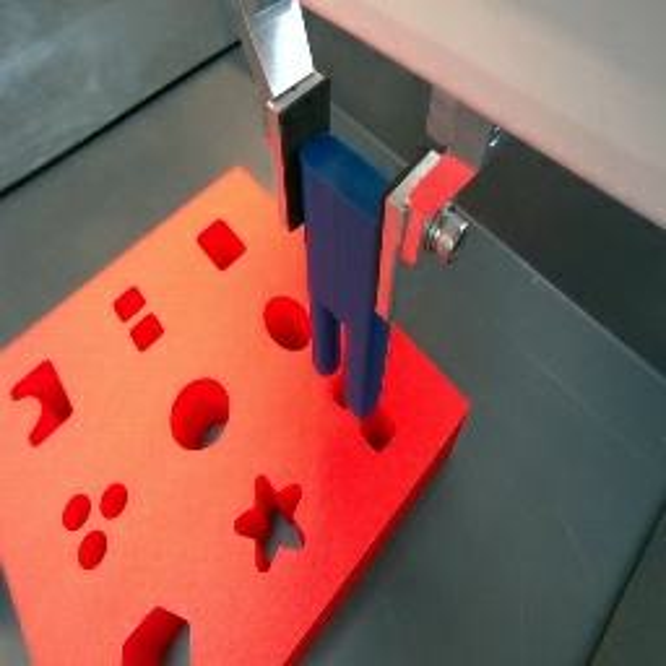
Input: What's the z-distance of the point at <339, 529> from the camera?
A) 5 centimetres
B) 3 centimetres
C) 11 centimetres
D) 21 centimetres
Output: D) 21 centimetres
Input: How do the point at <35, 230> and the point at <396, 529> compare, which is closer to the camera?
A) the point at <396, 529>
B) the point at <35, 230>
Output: A) the point at <396, 529>
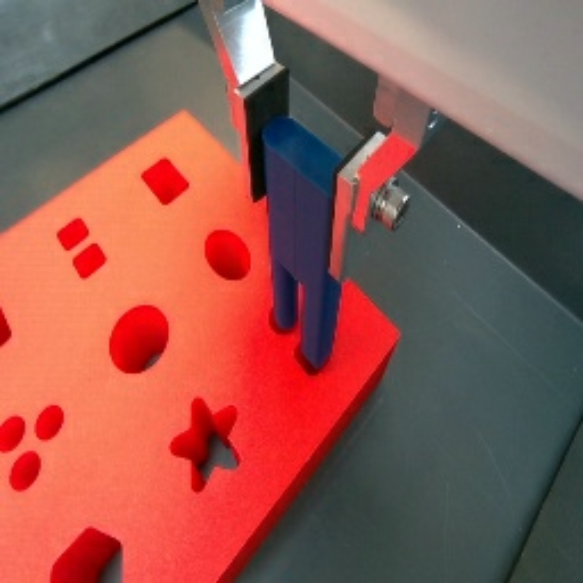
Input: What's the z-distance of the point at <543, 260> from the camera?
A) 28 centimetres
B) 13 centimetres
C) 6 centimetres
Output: A) 28 centimetres
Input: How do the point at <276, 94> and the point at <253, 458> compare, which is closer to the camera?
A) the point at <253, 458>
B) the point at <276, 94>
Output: B) the point at <276, 94>
